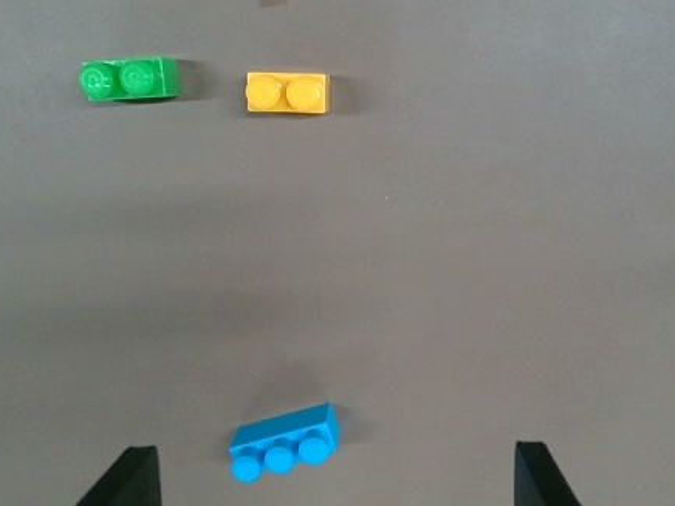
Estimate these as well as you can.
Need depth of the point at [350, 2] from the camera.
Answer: 48.9 cm
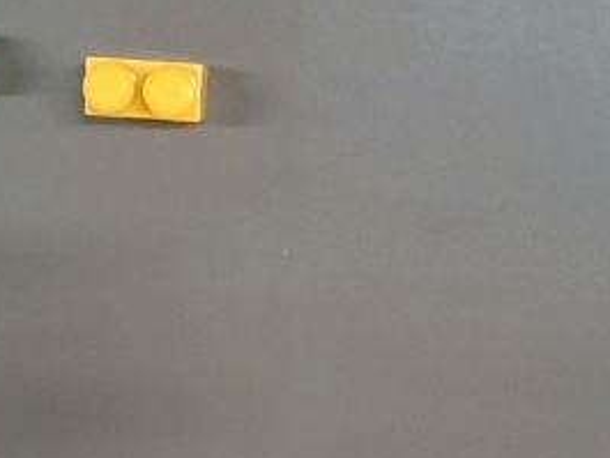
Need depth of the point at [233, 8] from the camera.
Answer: 51.3 cm
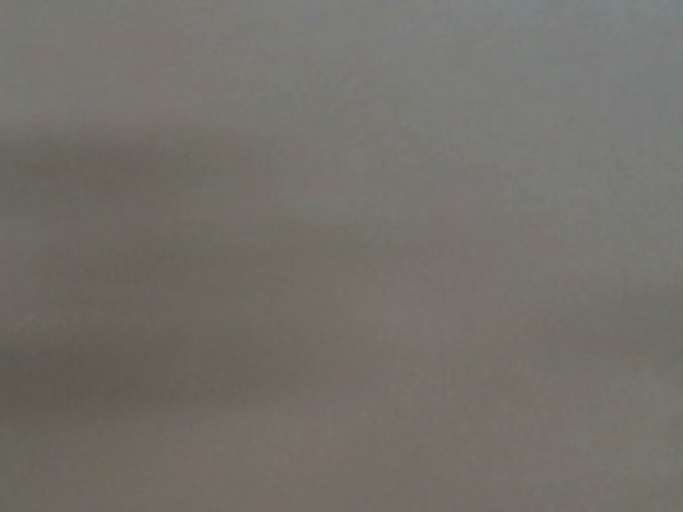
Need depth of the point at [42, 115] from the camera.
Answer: 39.3 cm
